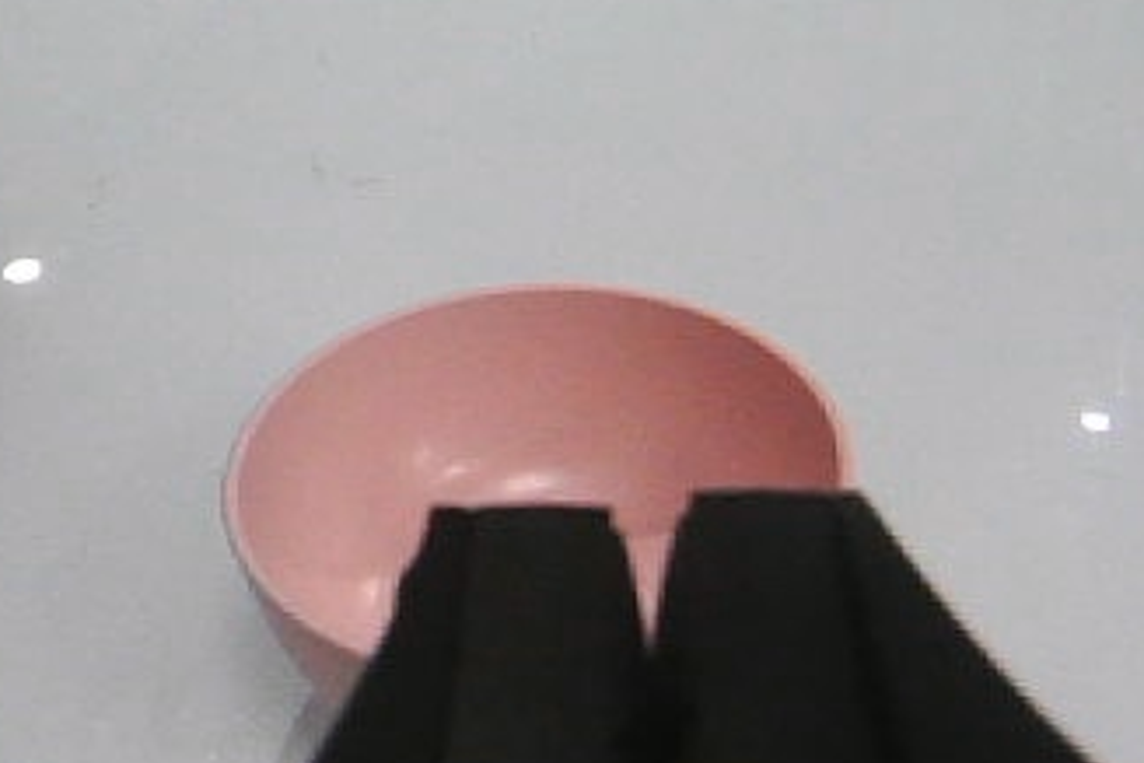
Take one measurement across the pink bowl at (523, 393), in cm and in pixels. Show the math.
True size ≈ 13.8 cm
Edges: (231, 538), (814, 389)
Size in pixels = √((814 - 231)² + (538 - 389)²) = 602 px
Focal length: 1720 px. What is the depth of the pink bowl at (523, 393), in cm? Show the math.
Depth = focal length · true size / size in pixels = 1720 · 13.8 / 602 = 39.4 cm
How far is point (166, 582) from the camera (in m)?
0.424
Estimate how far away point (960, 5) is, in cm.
72.9
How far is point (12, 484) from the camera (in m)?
0.457
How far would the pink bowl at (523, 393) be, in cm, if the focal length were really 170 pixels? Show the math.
Depth = focal length · true size / size in pixels = 170 · 13.8 / 602 = 3.9 cm
